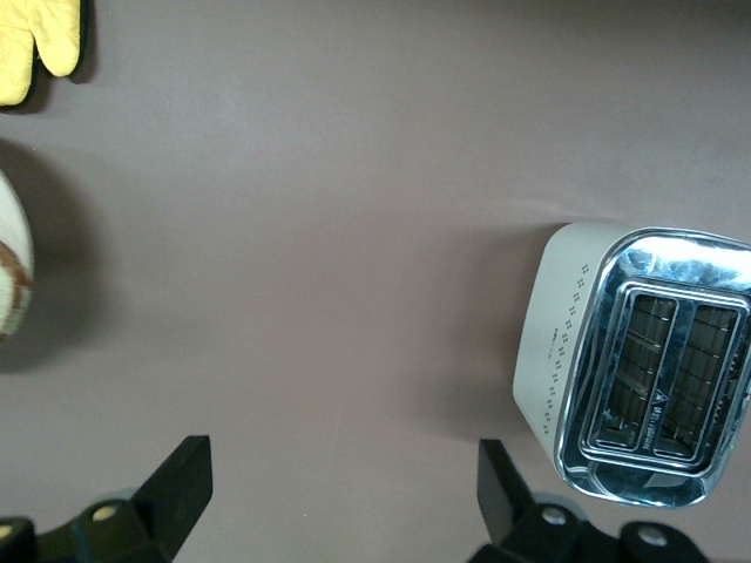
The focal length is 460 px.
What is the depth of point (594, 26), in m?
0.51
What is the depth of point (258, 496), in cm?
61.4
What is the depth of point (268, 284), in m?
0.57
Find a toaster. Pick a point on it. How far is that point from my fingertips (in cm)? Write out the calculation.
Where the fingertips would meet: pixel (348, 448), depth ≈ 16.4 cm
Toaster: pixel (563, 340), depth ≈ 42.5 cm
Ahead = object depth - fingertip depth = 42.5 - 16.4 = 26.1 cm
Right of the fingertips ≈ 18.5 cm
Down from the fingertips ≈ -0.6 cm
Straight-line distance = sqrt(ahead^2 + right^2 + down^2) = sqrt(26.1^2 + 18.5^2 + (-0.6)^2) = 32.0 cm
